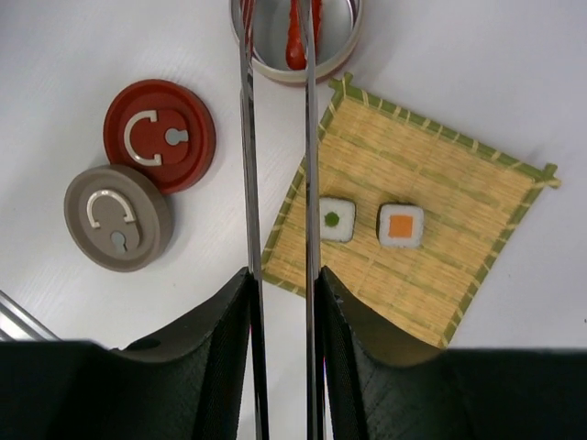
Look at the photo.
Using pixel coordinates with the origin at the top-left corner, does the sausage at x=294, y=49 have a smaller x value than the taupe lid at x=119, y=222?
no

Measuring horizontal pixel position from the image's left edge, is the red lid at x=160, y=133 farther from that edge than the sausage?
no

